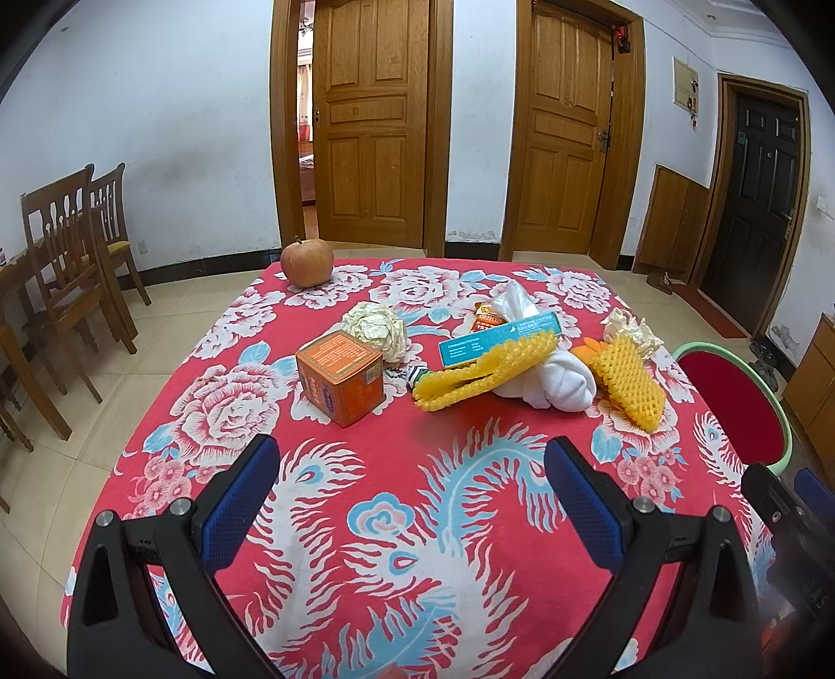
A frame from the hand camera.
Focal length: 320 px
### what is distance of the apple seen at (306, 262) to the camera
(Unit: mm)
I'd estimate 375 millimeters.

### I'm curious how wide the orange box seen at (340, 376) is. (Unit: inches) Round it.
Probably around 3 inches.

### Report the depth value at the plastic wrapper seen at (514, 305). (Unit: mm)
It's 280 millimeters away.

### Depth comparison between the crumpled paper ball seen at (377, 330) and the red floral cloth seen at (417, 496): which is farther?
The farther one is the crumpled paper ball.

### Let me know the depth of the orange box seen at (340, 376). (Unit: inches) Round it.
It's roughly 8 inches from the lens.

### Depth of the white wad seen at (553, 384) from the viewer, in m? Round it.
Estimated at 0.21 meters.

